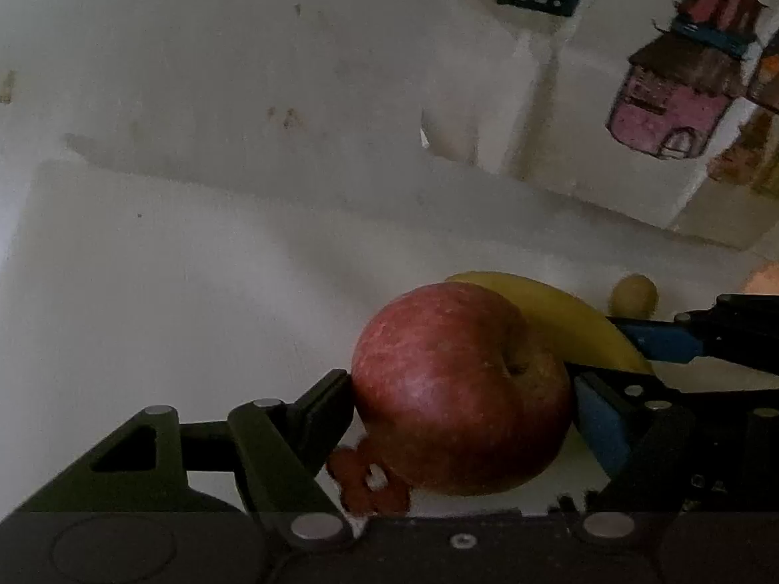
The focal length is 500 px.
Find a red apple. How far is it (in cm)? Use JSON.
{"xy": [458, 389], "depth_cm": 12.5}
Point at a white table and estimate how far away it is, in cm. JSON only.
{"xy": [158, 309], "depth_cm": 16.0}
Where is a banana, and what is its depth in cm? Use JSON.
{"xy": [565, 323], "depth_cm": 20.5}
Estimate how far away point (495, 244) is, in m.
0.28
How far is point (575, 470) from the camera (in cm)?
19.1
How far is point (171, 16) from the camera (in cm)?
16.3
